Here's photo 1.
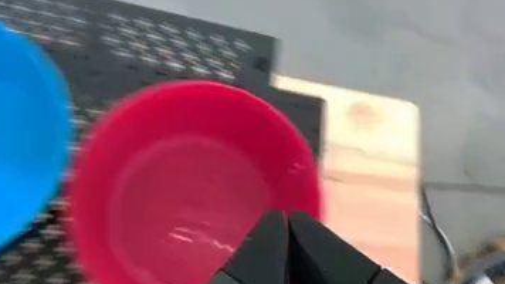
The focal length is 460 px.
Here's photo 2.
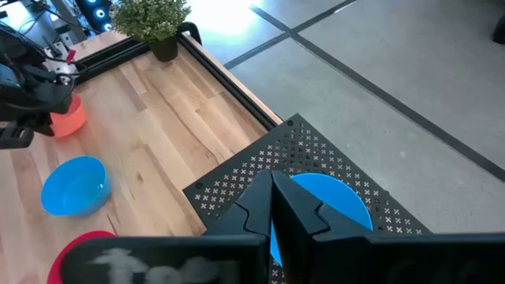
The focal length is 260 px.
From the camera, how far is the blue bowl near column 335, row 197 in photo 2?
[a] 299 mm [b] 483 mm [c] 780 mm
a
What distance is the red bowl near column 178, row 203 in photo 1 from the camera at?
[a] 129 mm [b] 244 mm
b
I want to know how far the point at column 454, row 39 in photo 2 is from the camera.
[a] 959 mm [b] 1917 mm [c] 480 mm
b
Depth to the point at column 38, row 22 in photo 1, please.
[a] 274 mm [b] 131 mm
a
